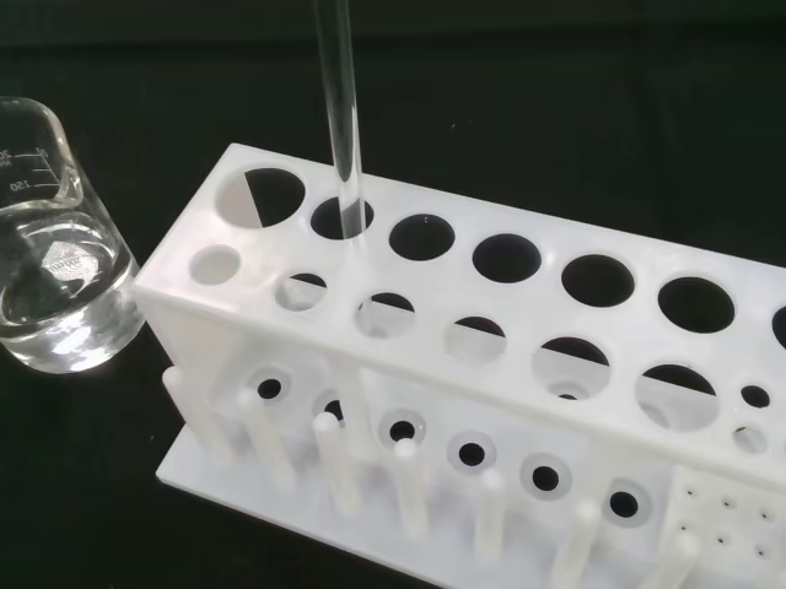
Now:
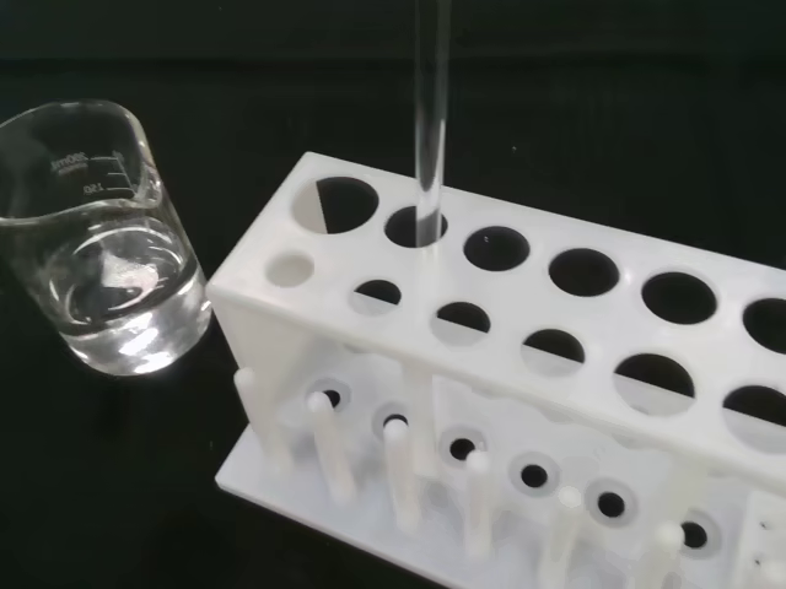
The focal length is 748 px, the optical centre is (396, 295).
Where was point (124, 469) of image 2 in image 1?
[66, 467]
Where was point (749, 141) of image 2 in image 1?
[681, 112]
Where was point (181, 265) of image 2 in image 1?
[113, 259]
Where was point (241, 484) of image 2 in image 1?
[182, 477]
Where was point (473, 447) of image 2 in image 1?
[413, 429]
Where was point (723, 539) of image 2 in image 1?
[653, 507]
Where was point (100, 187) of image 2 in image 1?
[26, 184]
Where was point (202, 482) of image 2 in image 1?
[143, 477]
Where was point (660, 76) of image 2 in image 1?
[594, 47]
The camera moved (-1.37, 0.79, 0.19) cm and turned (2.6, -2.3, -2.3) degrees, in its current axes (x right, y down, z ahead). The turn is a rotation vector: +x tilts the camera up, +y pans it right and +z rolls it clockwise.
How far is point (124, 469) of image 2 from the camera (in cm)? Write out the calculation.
Same point in image 1: (66, 467)
Lens distortion: small
Corrected for the turn = (66, 467) rotated by (-2.6, 2.3, 2.3) degrees = (91, 487)
Disparity in x = 91 − 124 = -33 px
Pixels from centre = 91 − 396 = -305 px
Depth = (focal length × move right − pixels from centre × move ahead) / disparity = (748 × (-1.37) − (-305) × 0.19) / (-33) = (-1024.76 − (-57.95)) / (-33) = -966.81 / (-33) = 29.3 cm
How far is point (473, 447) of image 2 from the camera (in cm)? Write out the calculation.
Same point in image 1: (413, 429)
Lens distortion: small
Corrected for the turn = (413, 429) rotated by (-2.6, 2.3, 2.3) degrees = (437, 466)
Disparity in x = 437 − 473 = -36 px
Pixels from centre = 437 − 396 = 41 px
Depth = (focal length × move right − pixels from centre × move ahead) / disparity = (748 × (-1.37) − 41 × 0.19) / (-36) = (-1024.76 − 7.79) / (-36) = -1032.55 / (-36) = 28.7 cm
